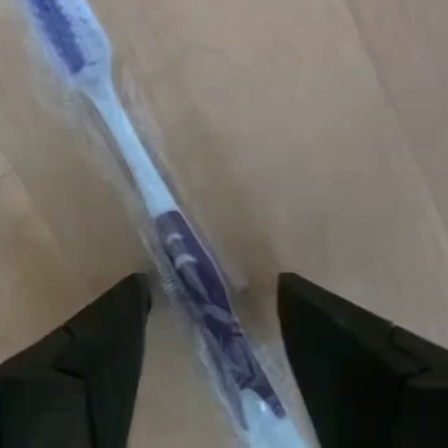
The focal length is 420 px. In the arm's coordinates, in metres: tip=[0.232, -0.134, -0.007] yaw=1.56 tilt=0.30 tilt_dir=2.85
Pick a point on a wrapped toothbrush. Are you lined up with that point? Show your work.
Wrapped toothbrush: pixel (168, 249)
Spot straight below the gripper: (209, 287)
Gap right in the picture ≈ -0.011 m
Gap up in the picture ≈ 0.011 m
Picture right, in the arm's axes = (cos(yaw), sin(yaw)) = (cos(1.56), sin(1.56)) = (0.011, 1.000)
Picture up, in the arm's axes = (-sin(yaw), cos(yaw)) = (-1.000, 0.011)
Move = gap right × picture right + gap up × picture up = -0.011 × (0.011, 1.000) + 0.011 × (-1.000, 0.011) = (-0.011, -0.011) m
Goal = tip + move = (0.232, -0.134) + (-0.011, -0.011) = (0.221, -0.145) m
Length of the move = √((-0.011)² + (-0.011)²) = 0.016 m
Lined up (within 0.02 m)? 0.016 < 0.02, so yes
